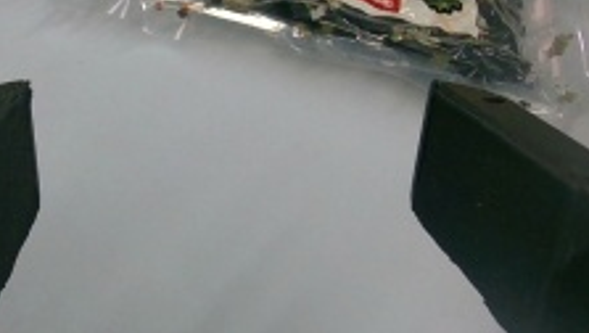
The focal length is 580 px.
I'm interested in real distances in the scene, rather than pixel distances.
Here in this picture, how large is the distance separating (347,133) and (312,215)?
43 mm

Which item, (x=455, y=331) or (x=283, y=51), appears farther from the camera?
(x=283, y=51)

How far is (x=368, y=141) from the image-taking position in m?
0.237

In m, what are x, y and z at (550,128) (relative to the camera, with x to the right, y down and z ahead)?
(0.039, -0.006, 0.097)

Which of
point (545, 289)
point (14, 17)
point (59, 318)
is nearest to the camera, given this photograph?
point (545, 289)

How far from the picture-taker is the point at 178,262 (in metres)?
0.186

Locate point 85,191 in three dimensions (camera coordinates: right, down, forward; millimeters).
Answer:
(-73, 9, 192)

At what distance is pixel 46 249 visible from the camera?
17.7 cm

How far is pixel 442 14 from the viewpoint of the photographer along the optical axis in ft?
0.876

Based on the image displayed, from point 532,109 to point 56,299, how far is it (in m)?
0.197

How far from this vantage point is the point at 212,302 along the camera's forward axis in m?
0.182

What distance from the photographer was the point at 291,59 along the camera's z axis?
0.255 meters

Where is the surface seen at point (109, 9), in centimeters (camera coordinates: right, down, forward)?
(-7.9, -6.7, 23.3)

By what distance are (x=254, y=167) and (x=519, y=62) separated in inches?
5.00

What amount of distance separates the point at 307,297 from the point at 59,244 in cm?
8.3

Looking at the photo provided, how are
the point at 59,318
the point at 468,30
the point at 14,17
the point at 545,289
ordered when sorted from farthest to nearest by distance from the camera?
1. the point at 468,30
2. the point at 14,17
3. the point at 59,318
4. the point at 545,289

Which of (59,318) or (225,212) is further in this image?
(225,212)

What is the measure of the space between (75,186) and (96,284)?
0.124 feet

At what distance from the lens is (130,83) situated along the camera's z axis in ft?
0.738

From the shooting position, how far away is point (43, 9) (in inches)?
9.33

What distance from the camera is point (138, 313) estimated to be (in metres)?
0.174

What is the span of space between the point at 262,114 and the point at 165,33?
5.9 centimetres

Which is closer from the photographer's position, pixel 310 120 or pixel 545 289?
pixel 545 289
